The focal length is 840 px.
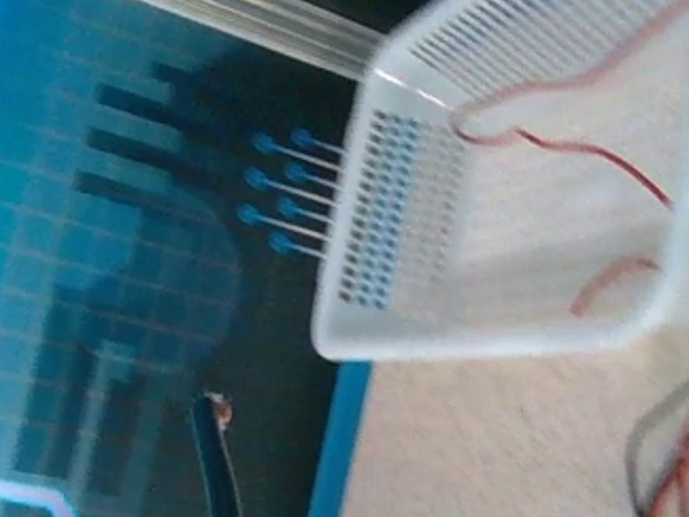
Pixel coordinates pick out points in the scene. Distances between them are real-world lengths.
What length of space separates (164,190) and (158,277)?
8.4 centimetres

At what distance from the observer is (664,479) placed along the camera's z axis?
1.553 ft

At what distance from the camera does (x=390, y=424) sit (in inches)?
28.94

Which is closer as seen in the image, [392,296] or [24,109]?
[392,296]

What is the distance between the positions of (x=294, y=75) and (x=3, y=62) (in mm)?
287

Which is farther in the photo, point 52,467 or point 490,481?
point 52,467

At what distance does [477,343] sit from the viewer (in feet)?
1.570

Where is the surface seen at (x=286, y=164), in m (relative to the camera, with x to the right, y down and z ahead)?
(-0.061, -0.093, 0.851)

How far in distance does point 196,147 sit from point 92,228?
0.429 feet

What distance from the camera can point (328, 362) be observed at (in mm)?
855

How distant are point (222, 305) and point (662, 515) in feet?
1.496

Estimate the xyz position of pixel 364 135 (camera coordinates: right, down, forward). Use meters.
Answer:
(0.014, -0.100, 0.704)

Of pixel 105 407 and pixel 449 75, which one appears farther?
pixel 105 407

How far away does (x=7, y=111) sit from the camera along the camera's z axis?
0.729 metres

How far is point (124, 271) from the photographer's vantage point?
2.514ft

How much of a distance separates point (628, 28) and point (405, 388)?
32.5 cm

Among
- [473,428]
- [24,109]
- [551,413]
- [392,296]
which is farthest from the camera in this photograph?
[24,109]

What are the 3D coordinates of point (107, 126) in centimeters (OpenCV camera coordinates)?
(-22.2, -12.4, 77.1)

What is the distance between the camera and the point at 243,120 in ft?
2.737

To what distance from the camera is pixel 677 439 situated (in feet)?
1.568

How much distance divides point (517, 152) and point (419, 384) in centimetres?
20.1

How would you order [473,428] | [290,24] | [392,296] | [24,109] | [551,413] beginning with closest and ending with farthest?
[551,413]
[473,428]
[392,296]
[24,109]
[290,24]

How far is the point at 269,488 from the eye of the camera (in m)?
0.813
